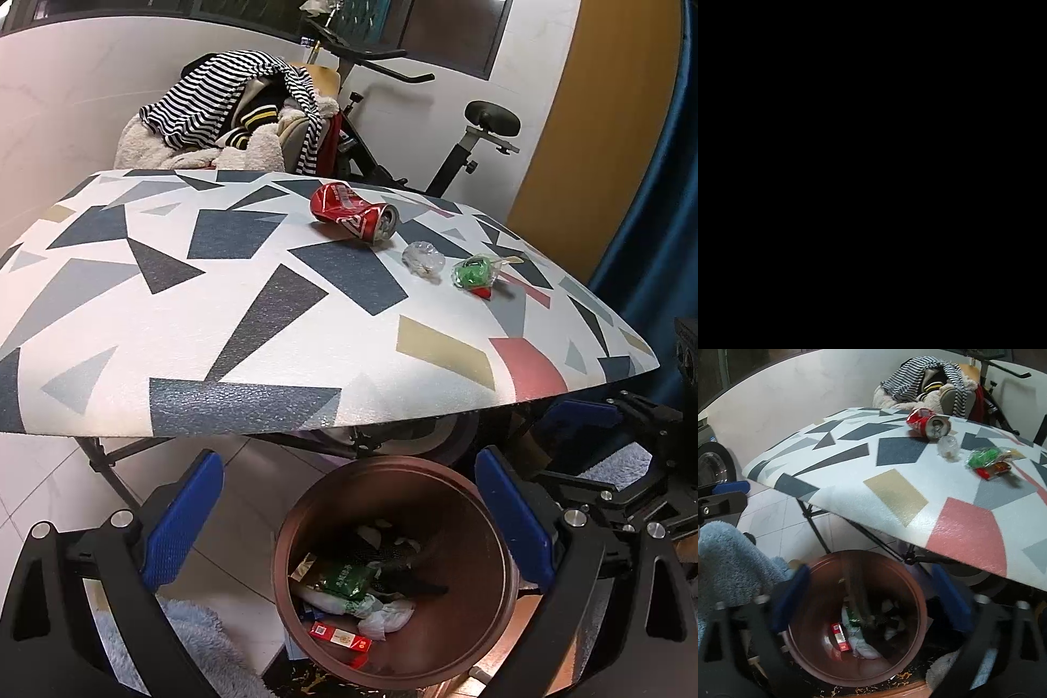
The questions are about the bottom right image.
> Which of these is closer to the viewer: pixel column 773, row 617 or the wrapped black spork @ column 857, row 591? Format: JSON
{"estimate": "pixel column 773, row 617"}
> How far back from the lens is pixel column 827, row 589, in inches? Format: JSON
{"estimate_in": 14.6}
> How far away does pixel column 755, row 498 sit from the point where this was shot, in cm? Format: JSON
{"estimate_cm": 117.1}
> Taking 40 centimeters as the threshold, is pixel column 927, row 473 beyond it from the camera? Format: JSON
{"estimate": false}
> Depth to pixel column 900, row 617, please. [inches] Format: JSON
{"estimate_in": 13.8}
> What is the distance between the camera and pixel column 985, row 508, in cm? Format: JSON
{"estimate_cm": 15.1}
